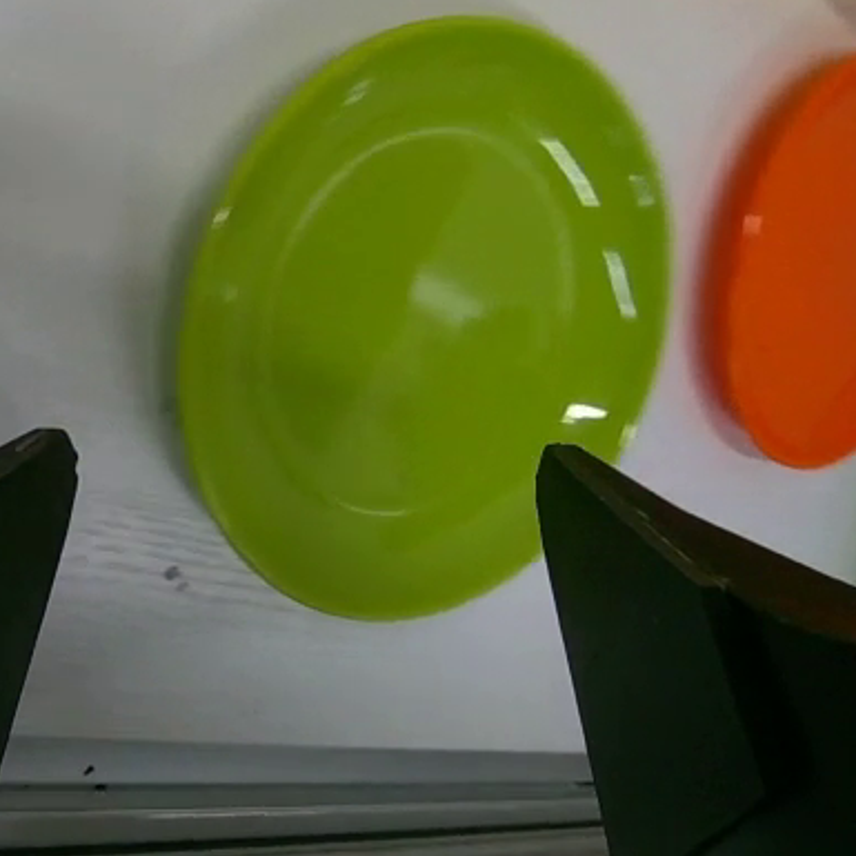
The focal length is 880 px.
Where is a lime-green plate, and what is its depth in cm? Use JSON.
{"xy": [428, 292], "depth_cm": 21.9}
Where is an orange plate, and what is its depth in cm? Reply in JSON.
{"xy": [841, 243], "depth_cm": 31.1}
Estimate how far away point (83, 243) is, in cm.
17.5
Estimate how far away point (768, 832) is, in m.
0.072
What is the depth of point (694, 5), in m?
0.245
